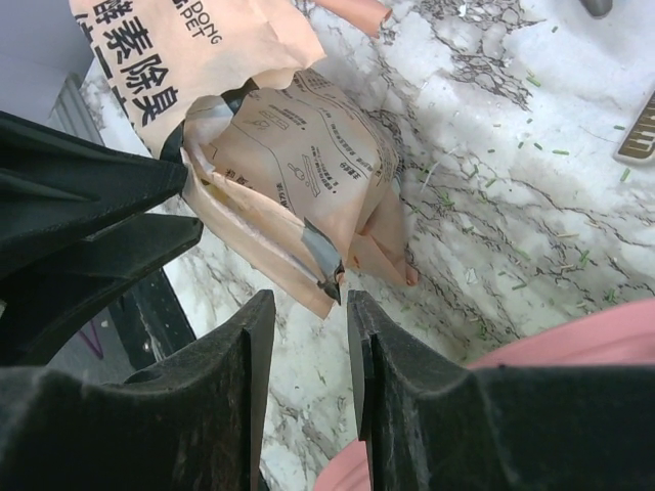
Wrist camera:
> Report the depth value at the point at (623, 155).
227 mm
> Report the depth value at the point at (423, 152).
302 mm
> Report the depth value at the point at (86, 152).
160 mm
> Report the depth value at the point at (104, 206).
152 mm
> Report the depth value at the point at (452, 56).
292 mm
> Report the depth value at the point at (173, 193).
165 mm
